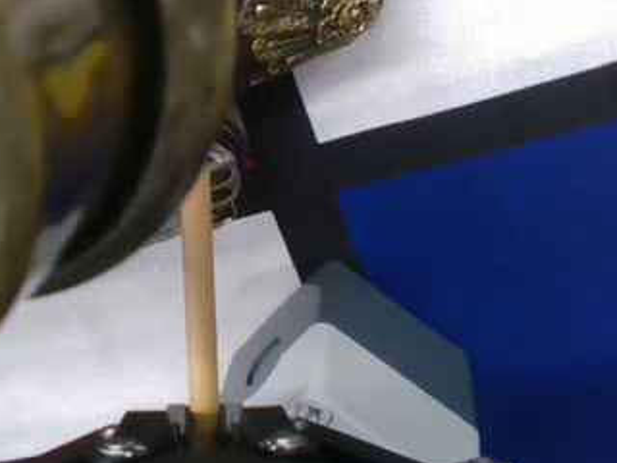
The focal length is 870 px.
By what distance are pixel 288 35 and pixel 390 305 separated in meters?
0.135

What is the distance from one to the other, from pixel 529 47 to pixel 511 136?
0.108 ft

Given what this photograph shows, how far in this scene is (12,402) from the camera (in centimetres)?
41.0

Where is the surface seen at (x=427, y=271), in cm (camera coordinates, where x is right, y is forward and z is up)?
(4.6, 34.7, -1.5)

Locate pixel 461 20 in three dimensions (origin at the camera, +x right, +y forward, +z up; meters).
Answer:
(0.051, 0.294, 0.071)

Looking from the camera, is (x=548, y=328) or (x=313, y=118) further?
(x=548, y=328)

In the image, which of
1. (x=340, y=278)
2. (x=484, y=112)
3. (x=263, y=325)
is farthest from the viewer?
(x=263, y=325)

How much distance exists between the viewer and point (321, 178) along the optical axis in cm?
33.1

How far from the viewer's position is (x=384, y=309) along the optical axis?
1.136 ft

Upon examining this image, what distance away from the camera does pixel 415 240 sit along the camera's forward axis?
0.340m

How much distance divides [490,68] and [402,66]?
0.030 meters

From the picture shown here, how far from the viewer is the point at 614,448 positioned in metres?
0.381

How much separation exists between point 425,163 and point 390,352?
7.0 cm

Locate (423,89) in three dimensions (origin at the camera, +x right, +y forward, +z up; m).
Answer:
(0.040, 0.308, 0.050)

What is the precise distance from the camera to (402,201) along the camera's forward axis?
1.091ft

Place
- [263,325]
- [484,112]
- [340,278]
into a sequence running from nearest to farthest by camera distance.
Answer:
[484,112] → [340,278] → [263,325]

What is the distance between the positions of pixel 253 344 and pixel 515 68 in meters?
0.150

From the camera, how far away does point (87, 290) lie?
371 millimetres

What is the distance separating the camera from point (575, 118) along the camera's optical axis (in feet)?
1.011

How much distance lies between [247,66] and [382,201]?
9.6 cm

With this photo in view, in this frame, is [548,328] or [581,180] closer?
[581,180]

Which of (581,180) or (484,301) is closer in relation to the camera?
(581,180)

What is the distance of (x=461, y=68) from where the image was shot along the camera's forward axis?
0.995 ft
